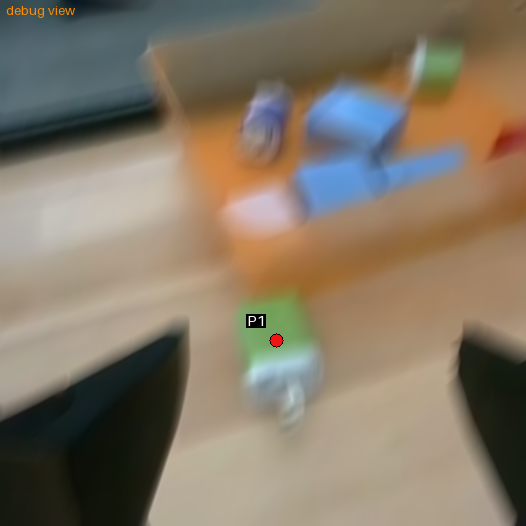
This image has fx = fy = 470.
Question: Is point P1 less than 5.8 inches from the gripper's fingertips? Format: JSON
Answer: {"result": true}

